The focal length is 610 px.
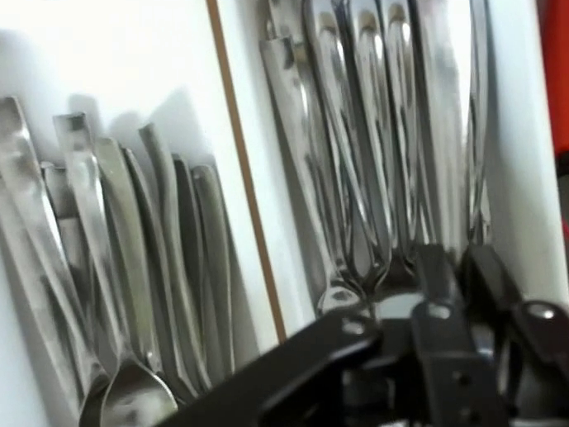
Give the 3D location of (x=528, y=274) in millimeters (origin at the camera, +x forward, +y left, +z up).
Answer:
(272, -114, -28)

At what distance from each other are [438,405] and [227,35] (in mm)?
185

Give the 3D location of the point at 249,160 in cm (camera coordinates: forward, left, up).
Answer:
(24.6, 1.3, 2.1)

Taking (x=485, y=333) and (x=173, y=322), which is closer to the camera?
(x=485, y=333)

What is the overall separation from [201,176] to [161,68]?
51mm

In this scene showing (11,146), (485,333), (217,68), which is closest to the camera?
(485,333)

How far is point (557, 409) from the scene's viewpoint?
0.098 metres

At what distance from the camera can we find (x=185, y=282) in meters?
0.281

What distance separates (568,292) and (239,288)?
14.9 centimetres

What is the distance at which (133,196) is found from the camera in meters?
0.281

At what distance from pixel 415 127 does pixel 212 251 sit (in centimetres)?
10.9

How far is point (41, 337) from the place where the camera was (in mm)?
292

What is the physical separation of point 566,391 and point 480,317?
47 mm

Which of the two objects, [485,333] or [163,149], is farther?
[163,149]

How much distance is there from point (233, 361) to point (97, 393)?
62 millimetres

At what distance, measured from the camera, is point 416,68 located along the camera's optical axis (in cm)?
27.2

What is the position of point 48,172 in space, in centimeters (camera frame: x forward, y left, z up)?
(28.0, 10.4, 1.8)

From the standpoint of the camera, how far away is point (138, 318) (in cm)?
28.3

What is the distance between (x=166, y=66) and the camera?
27.8 cm

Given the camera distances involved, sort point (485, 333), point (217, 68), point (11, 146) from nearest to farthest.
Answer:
point (485, 333) < point (217, 68) < point (11, 146)

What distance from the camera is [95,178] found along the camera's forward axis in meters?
0.279

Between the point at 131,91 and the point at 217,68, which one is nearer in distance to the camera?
the point at 217,68

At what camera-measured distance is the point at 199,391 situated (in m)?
0.291
